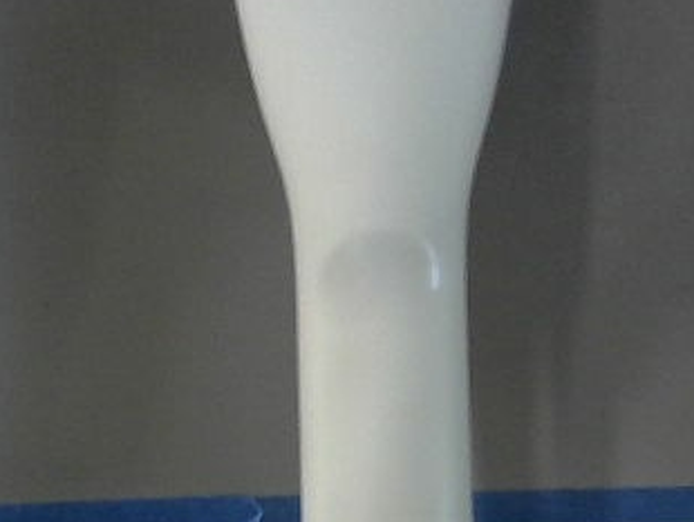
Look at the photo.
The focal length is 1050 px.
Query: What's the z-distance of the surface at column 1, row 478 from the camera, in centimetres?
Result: 22.8
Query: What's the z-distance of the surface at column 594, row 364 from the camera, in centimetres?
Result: 22.5
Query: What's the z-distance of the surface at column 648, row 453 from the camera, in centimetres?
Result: 23.1
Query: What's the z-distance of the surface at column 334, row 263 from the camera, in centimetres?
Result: 14.4
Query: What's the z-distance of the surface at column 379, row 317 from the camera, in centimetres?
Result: 14.2
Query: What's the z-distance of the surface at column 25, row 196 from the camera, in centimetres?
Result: 21.1
